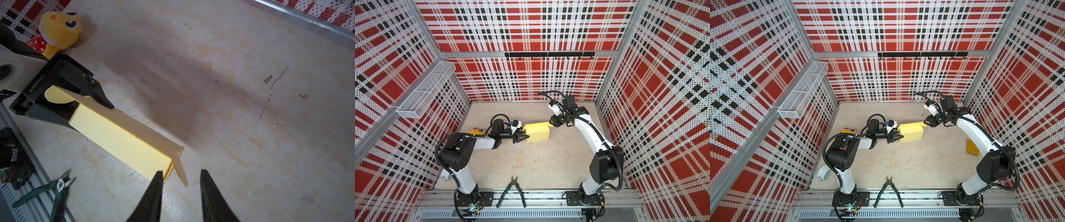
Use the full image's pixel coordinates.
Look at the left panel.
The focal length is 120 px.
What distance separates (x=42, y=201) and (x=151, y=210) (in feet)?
1.66

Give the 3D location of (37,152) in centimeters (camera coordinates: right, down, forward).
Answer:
(-43.6, 12.6, 38.1)

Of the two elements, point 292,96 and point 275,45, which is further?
point 275,45

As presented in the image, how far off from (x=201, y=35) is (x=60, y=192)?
540mm

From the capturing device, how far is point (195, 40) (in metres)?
0.35

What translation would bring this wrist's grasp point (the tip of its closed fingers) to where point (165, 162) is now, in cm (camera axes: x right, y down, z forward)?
(-1.5, 0.5, 4.4)

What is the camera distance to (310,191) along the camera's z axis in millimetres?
238

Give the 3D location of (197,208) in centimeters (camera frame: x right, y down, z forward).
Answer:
(3.8, 20.2, 27.0)

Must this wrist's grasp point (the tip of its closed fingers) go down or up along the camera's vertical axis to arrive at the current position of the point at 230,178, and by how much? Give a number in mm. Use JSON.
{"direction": "down", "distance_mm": 91}

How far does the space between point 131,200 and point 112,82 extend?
304mm

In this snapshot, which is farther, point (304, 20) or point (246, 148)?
point (304, 20)

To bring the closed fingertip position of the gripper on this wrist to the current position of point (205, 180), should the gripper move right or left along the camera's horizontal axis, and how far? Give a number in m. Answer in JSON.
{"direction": "right", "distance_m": 0.018}

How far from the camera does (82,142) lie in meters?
0.36

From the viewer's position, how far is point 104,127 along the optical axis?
15.6 cm

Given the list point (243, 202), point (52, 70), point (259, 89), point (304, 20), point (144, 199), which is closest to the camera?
point (144, 199)

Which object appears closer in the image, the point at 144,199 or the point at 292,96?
the point at 144,199

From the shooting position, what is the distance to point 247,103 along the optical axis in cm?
28.9

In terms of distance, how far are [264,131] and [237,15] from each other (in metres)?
0.29

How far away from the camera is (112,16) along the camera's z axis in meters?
0.42

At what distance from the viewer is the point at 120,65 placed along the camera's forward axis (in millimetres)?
380

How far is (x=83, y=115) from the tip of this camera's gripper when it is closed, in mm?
149

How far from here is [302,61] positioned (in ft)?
0.93

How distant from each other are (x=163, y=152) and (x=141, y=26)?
396 millimetres

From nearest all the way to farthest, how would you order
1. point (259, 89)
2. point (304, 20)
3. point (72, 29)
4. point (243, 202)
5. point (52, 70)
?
point (52, 70), point (243, 202), point (259, 89), point (304, 20), point (72, 29)

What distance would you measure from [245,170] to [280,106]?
152 mm

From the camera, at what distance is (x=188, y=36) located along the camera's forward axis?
0.35 metres

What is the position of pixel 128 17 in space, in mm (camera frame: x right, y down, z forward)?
(-170, -280, 410)
